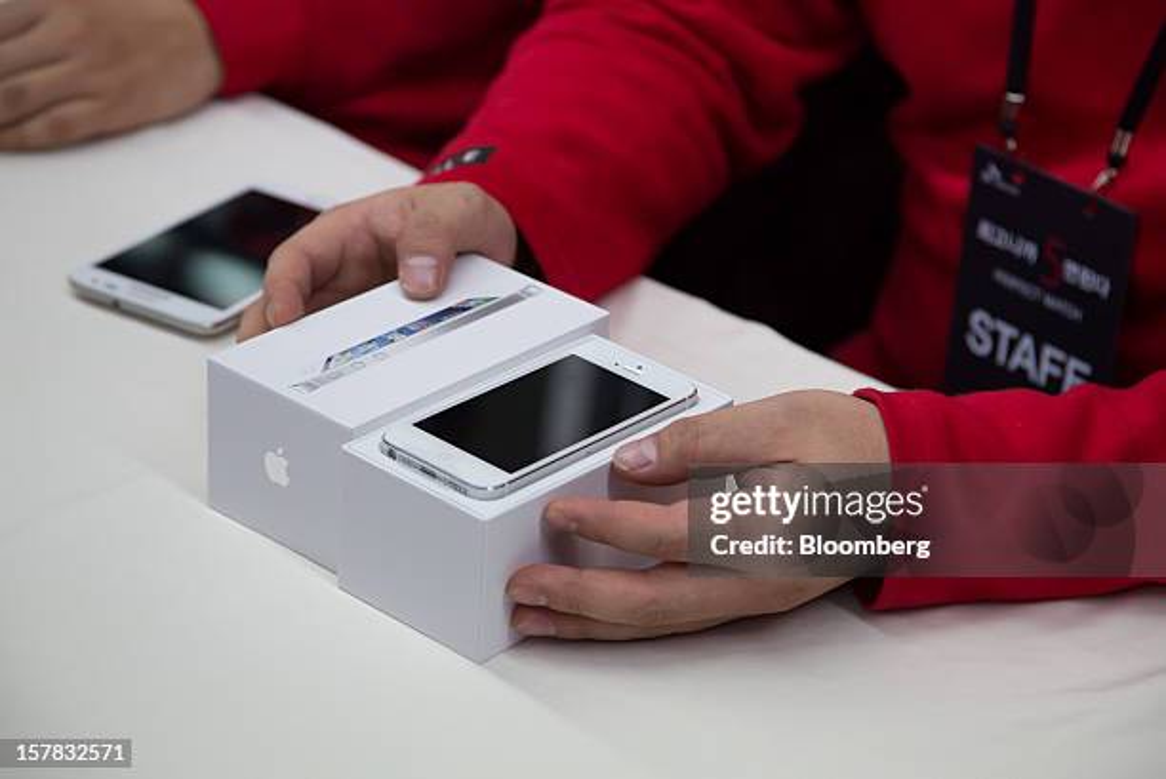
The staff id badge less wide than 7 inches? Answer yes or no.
yes
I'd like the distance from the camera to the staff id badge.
51.7 inches
